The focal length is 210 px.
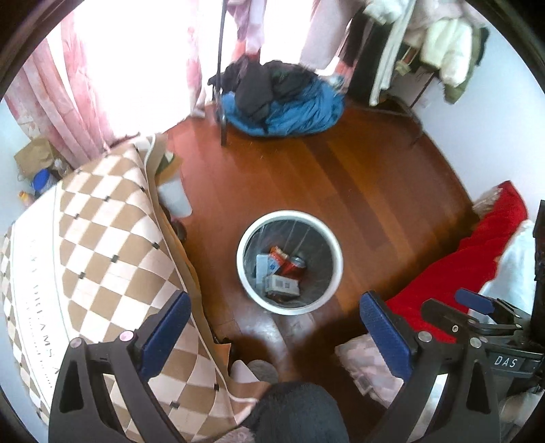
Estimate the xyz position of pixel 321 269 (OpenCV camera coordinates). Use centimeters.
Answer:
(12.9, 10.3, 55.1)

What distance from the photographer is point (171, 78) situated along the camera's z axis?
64.3 cm

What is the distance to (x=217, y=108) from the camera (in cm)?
84.2

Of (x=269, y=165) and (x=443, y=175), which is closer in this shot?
(x=269, y=165)

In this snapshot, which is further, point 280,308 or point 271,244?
point 271,244

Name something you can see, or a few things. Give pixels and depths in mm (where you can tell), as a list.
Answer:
- red blanket [477,252]
- red can [292,266]: 622 mm
- checkered brown-and-white blanket [102,245]: 255 mm
- white barcode box [283,285]: 574 mm
- round white trash bin [247,286]: 429 mm

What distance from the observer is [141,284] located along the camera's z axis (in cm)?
24.9

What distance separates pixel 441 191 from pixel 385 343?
4.869ft

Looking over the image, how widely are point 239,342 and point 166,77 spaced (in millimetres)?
1079

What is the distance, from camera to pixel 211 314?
63.5 centimetres

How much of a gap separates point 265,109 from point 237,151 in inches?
9.29

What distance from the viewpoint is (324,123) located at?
2.934 feet

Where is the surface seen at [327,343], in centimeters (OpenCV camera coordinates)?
(18.9, 39.7, 65.1)

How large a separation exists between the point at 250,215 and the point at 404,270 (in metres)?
0.716

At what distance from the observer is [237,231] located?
0.753 m

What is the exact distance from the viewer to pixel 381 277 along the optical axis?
0.772m

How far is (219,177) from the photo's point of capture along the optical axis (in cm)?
82.5

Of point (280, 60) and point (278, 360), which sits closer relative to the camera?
point (278, 360)
